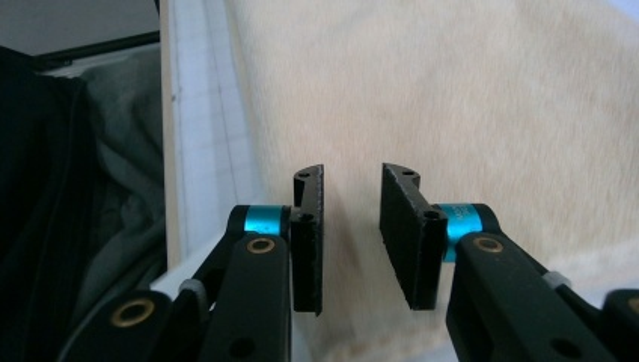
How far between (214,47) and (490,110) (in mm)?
168

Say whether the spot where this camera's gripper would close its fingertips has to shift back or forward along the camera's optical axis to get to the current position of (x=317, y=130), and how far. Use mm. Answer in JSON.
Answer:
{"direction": "forward", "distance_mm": 45}

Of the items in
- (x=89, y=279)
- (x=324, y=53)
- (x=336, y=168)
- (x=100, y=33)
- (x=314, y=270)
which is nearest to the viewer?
(x=314, y=270)

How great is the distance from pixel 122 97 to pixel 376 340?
0.992 feet

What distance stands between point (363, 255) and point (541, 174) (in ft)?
0.30

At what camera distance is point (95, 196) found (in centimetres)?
24.5

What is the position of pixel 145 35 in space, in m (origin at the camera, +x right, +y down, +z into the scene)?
(-0.666, -0.557, 1.249)

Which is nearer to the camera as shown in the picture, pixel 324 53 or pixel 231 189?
pixel 231 189

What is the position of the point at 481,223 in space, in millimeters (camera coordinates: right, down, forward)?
(38, 10, 76)

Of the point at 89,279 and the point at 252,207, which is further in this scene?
the point at 89,279

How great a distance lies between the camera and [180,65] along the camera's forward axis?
8.01 inches

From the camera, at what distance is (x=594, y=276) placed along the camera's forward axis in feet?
0.35

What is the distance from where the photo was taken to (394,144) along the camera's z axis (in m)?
0.15

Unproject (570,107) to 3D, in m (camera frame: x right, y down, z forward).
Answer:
(0.123, -0.036, 0.159)

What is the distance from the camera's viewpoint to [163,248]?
245 millimetres

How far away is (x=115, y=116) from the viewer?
11.29 inches

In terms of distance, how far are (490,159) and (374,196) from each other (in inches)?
2.42

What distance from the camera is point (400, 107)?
164 millimetres

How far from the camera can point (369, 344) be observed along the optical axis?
0.10 metres

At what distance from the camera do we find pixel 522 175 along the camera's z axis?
14.2 cm

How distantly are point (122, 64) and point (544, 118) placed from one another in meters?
0.35

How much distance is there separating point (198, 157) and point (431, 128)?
0.377ft

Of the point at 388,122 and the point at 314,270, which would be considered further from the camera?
the point at 388,122

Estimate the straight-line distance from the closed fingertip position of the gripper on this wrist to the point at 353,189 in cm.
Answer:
1.8

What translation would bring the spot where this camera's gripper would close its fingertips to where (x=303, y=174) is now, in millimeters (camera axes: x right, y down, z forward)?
(-13, -8, -12)

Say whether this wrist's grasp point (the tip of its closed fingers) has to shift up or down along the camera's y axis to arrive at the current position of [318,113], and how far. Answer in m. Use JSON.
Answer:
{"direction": "up", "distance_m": 0.040}

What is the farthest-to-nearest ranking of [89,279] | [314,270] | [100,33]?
[100,33] > [89,279] > [314,270]
